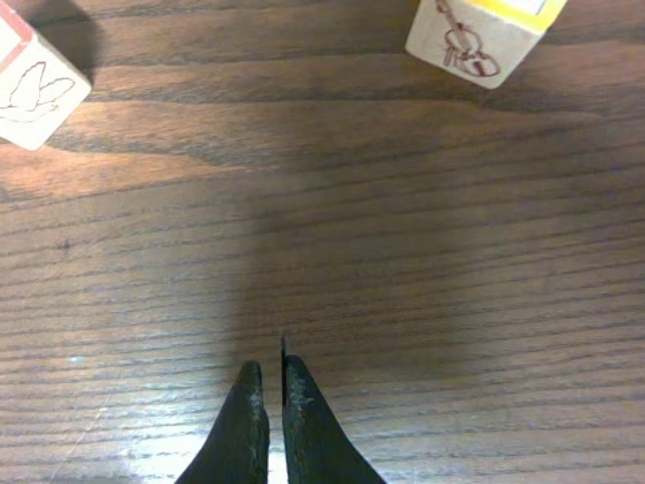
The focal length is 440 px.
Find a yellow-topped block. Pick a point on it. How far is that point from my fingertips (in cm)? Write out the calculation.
Where the fingertips would meet: at (262, 400), depth: about 9.5 cm
Yellow-topped block: at (483, 32), depth: about 10.8 cm
Ahead = object depth - fingertip depth = 10.8 - 9.5 = 1.3 cm
Right of the fingertips: about 5.5 cm
Down from the fingertips: about -8.6 cm
Distance = sqrt(ahead^2 + right^2 + down^2) = sqrt(1.3^2 + 5.5^2 + (-8.6)^2) = 10.3 cm
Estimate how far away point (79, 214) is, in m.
0.138
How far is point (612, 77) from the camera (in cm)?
12.3
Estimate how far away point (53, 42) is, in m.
0.146
